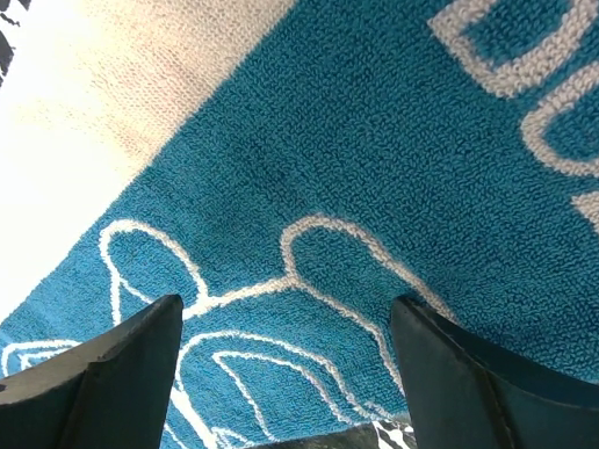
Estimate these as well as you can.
Along the camera's viewing axis, the point at 47,139 is 16cm out.
The distance between the lens and the point at 50,241 is 19cm.
The segment joining the point at 109,370 and the point at 318,385 has a length of 11cm.
The estimated depth of the point at 318,385 from the camera is 18cm.
In camera coordinates, the point at 109,370 has a depth of 9cm.
The point at 21,260 appears at a camera distance of 21cm.
When the point at 44,383 and the point at 294,185 are compared by distance to the camera, the closer is the point at 44,383.
